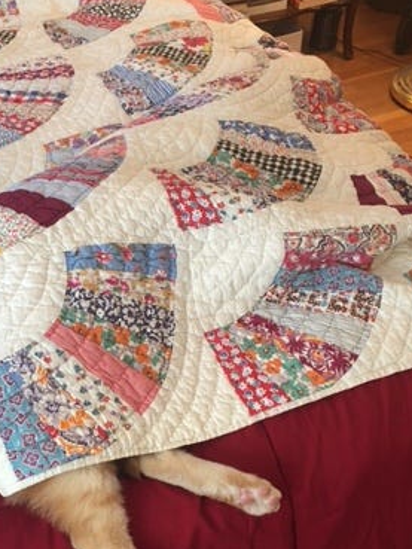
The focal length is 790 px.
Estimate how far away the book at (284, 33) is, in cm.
241.5
